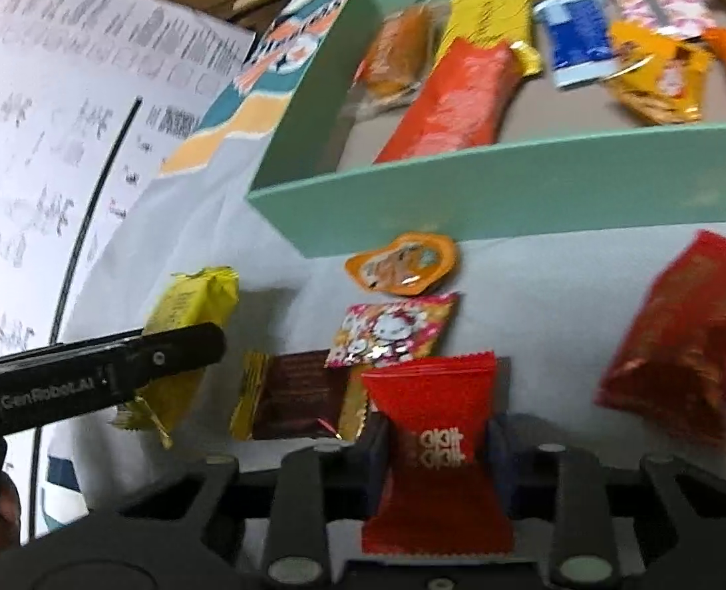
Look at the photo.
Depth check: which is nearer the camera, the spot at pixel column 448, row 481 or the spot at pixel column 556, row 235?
the spot at pixel column 448, row 481
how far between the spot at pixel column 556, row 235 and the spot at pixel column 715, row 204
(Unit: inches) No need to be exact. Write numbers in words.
three inches
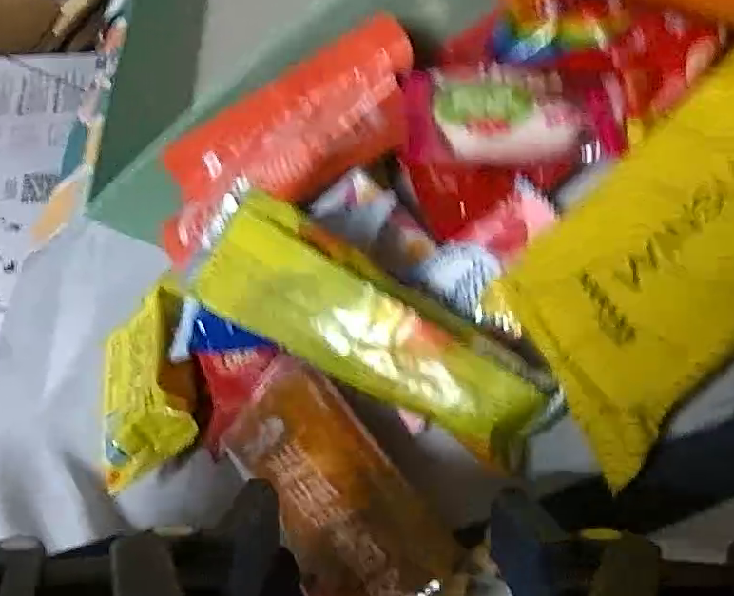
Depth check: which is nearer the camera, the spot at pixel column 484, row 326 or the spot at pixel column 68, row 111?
the spot at pixel column 484, row 326
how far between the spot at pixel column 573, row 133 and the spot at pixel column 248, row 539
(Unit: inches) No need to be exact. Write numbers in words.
five inches
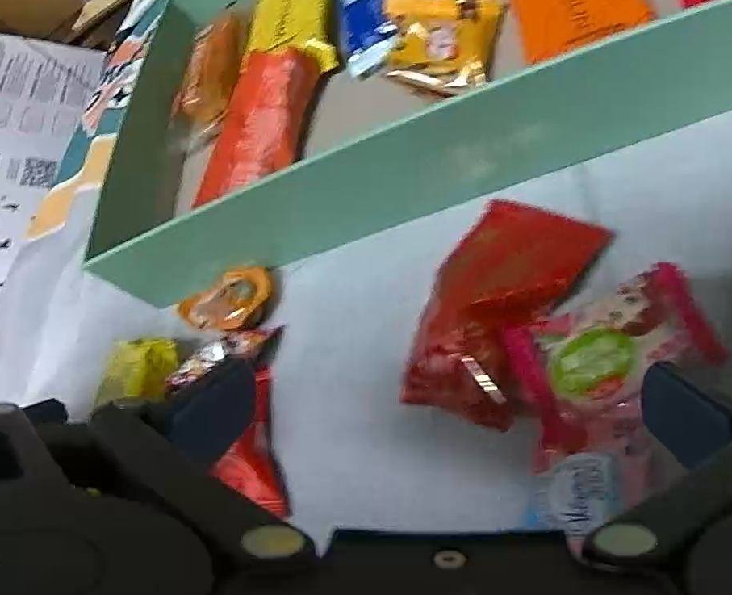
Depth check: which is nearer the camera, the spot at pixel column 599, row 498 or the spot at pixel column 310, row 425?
the spot at pixel column 599, row 498
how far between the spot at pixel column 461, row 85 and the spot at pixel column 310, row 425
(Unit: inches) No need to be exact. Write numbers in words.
six inches
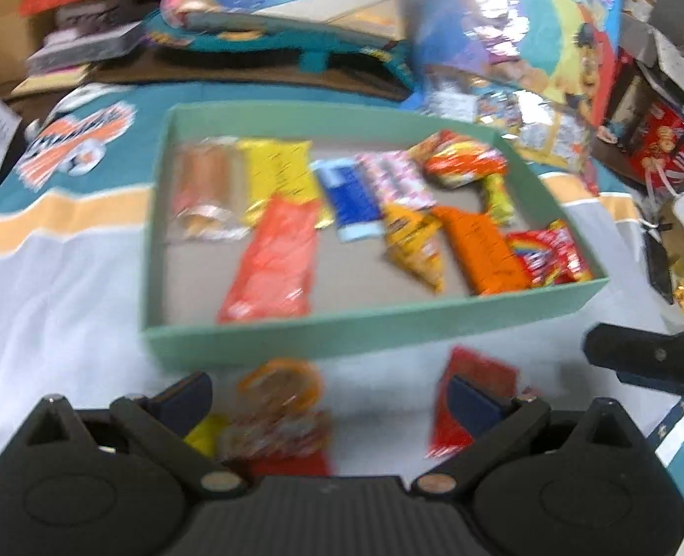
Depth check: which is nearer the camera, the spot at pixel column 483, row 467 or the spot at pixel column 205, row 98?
the spot at pixel column 483, row 467
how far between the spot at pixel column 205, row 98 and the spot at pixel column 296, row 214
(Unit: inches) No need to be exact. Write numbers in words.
eleven inches
